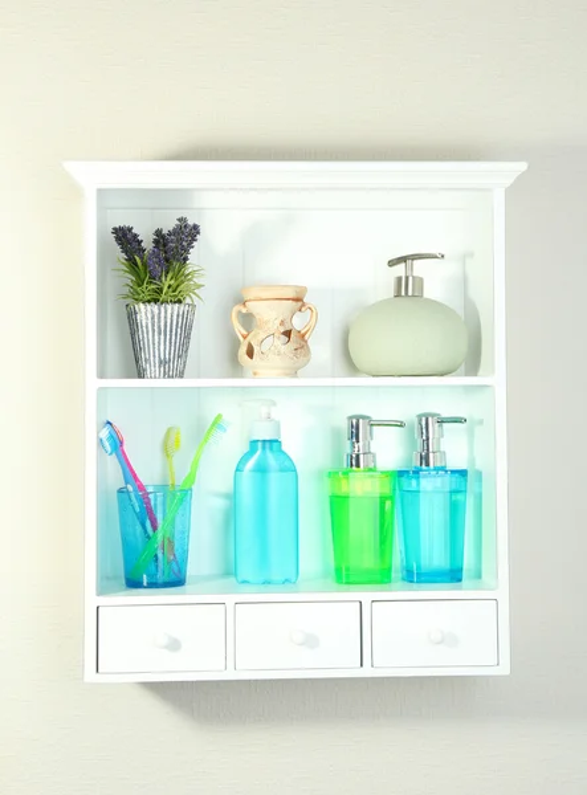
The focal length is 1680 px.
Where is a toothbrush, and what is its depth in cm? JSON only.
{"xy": [179, 498], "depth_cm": 173.5}
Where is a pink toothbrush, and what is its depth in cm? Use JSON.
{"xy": [142, 493], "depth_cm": 173.5}
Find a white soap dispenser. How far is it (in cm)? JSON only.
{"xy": [408, 330], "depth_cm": 173.6}
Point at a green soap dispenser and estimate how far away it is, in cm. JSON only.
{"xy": [362, 509], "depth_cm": 174.8}
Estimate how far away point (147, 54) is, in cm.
185.6
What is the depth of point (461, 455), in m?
1.821
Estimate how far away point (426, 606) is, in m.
1.715
